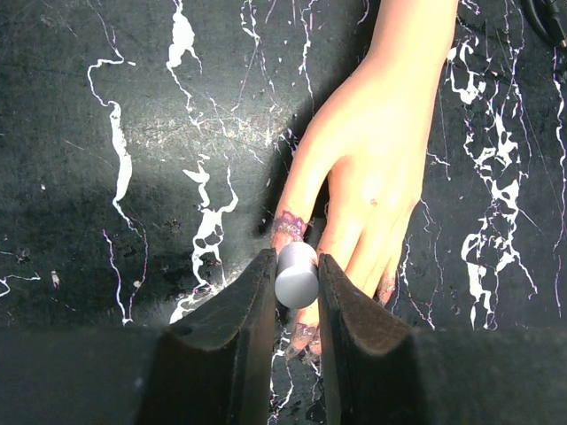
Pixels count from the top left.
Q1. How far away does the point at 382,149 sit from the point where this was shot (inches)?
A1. 7.7 in

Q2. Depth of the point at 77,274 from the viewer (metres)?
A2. 0.193 m

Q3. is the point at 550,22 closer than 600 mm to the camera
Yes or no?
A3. Yes

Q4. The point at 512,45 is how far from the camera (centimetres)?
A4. 26.8 cm

